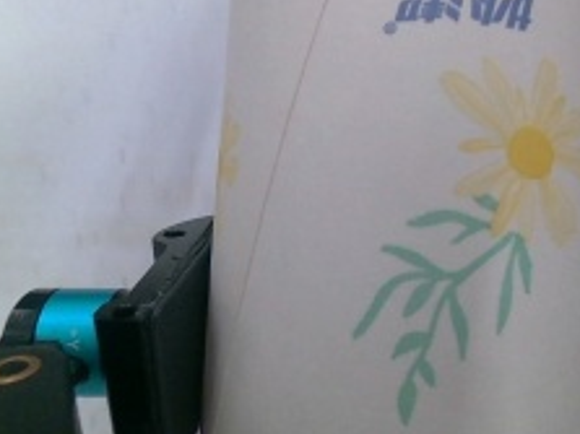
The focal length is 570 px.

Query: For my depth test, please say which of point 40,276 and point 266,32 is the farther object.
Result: Point 40,276 is further away.
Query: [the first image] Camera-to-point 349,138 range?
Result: Depth: 2.5 inches.
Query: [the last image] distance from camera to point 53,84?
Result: Around 11.5 inches.
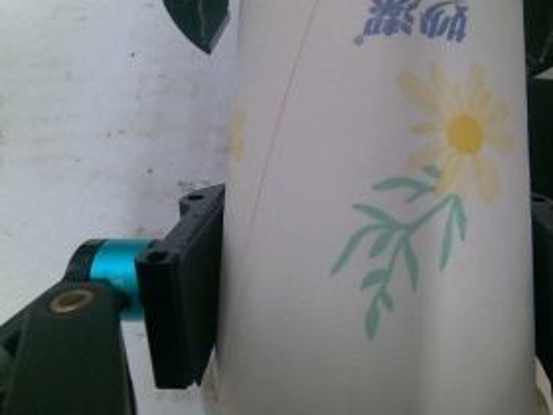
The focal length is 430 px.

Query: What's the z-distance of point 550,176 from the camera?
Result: Depth: 11.9 inches.
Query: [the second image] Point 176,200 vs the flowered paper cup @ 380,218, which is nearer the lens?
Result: The flowered paper cup @ 380,218 is closer to the camera.
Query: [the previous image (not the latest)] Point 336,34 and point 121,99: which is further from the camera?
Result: The more distant is point 121,99.
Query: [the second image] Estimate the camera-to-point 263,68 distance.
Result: I'd say 2.8 inches.
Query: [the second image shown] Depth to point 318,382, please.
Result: I'd estimate 2.5 inches.
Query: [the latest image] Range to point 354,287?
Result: I'd estimate 2.3 inches.
